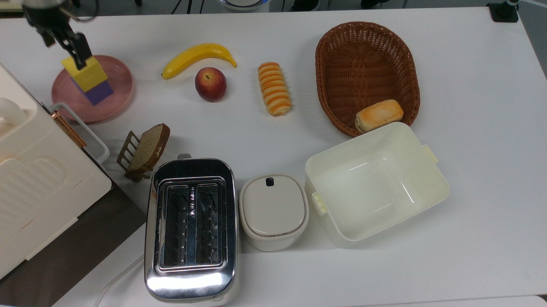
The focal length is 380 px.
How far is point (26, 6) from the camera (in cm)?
66.4
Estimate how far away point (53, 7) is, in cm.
67.3
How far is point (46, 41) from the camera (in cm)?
80.7
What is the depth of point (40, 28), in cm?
74.8
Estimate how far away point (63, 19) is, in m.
0.705
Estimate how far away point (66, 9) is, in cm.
70.4
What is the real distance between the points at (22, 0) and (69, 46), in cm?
12.1
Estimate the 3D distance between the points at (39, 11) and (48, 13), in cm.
1.3
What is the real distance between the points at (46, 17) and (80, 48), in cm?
7.7
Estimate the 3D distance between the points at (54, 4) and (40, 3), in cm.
4.0
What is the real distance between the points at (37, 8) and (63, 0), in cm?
4.6
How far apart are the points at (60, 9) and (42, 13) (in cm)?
3.2
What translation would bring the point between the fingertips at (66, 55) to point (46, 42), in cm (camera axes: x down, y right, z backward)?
-2.6, -3.7, 1.0
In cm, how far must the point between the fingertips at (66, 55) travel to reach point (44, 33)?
5.7
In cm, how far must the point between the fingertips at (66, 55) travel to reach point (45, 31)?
5.8
